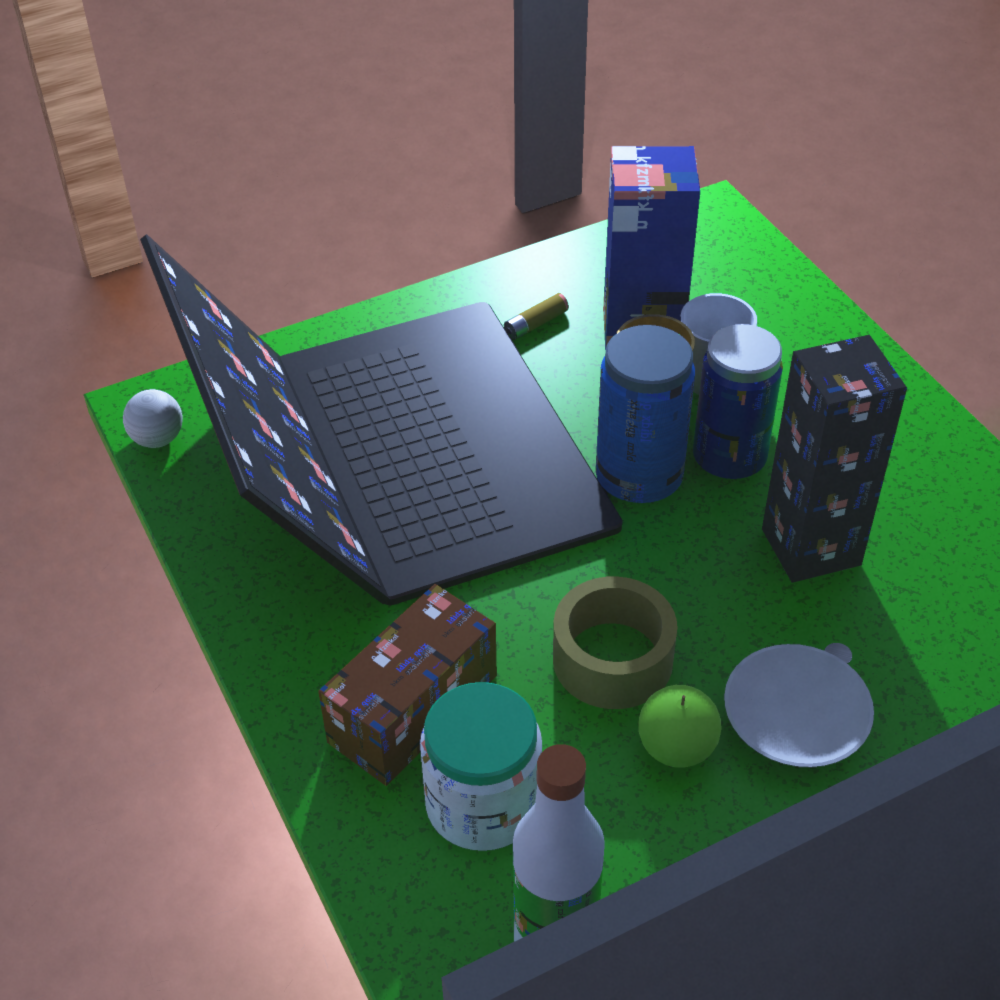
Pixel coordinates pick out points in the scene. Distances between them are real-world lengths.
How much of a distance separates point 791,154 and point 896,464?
1.790m

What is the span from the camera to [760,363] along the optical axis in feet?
4.272

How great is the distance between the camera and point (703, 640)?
127.2 cm

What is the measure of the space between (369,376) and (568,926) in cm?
84.8

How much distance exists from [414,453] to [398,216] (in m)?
1.611

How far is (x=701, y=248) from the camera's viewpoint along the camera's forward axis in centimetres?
162.8

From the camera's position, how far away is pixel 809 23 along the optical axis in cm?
339.4

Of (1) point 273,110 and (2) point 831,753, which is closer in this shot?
(2) point 831,753

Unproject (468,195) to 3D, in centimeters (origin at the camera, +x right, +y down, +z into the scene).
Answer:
(-6.2, -60.0, 297.4)

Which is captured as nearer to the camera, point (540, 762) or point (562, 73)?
point (540, 762)

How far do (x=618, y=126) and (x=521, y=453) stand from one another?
1.885 m

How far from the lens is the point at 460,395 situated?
57.49 inches

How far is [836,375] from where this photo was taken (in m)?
1.176

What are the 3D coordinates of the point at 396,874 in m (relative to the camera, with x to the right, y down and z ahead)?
(-0.077, 0.280, 1.128)

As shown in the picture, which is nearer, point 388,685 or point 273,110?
point 388,685

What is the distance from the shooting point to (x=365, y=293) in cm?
277.6

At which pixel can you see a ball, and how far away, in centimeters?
[152,418], 139.5 centimeters

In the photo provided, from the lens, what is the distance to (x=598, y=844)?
977mm
